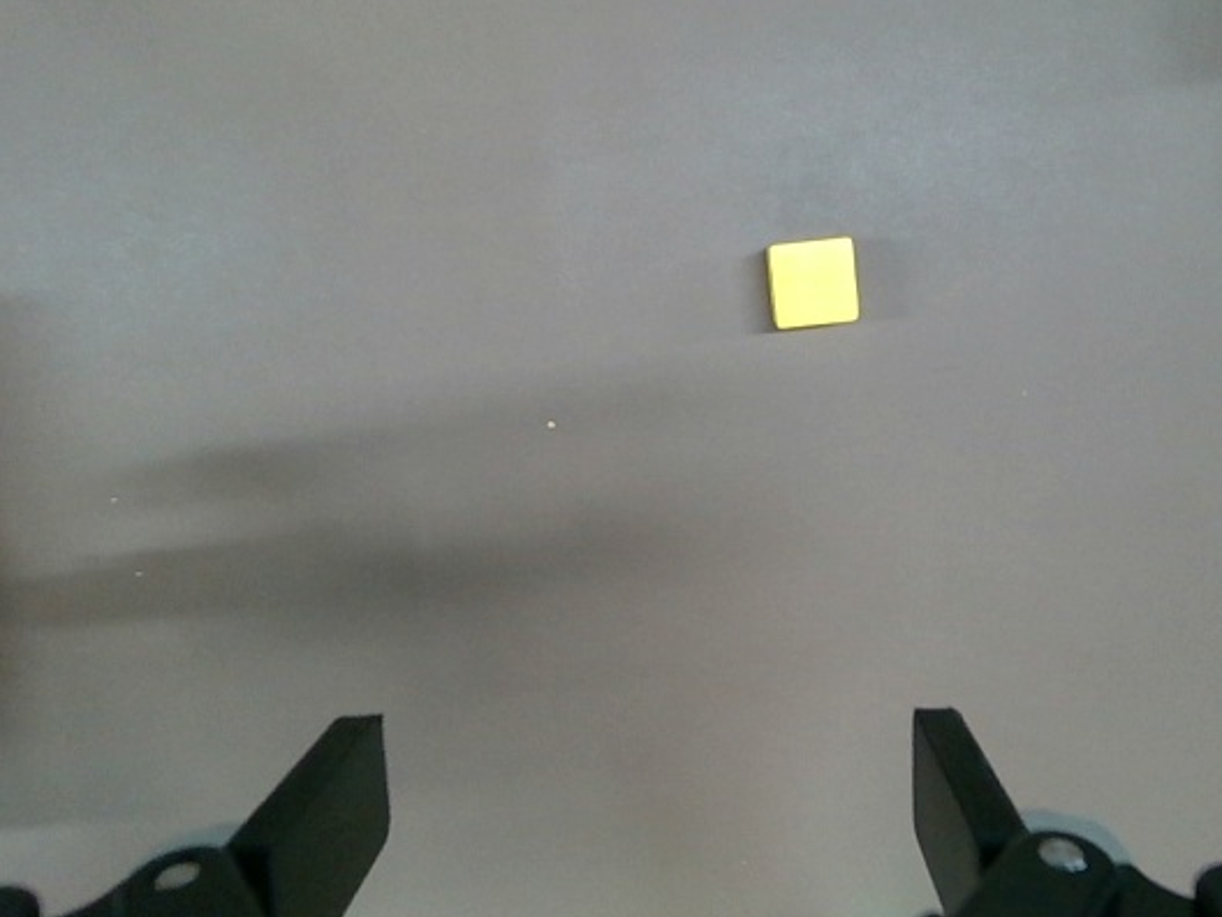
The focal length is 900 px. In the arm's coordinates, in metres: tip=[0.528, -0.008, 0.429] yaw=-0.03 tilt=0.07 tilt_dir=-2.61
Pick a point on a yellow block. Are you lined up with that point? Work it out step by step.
Yellow block: at (813, 281)
Where the gripper would land: (722, 394)
Error right in the image ≈ 0.056 m
Error up in the image ≈ 0.074 m
Image right, in the arm's axes = (cos(yaw), sin(yaw)) = (cos(-0.03), sin(-0.03)) = (1.000, -0.030)
Image up, in the arm's axes = (-sin(yaw), cos(yaw)) = (0.030, 1.000)
Move = error right * image right + error up * image up = 0.056 * (1.000, -0.030) + 0.074 * (0.030, 1.000) = (0.058, 0.072) m
New position = tip + move = (0.528, -0.008) + (0.058, 0.072) = (0.586, 0.064) m
Length of the move = sqrt(0.058^2 + 0.072^2) = 0.092 m
Lined up (within 0.02 m)? 0.092 >= 0.02, so no
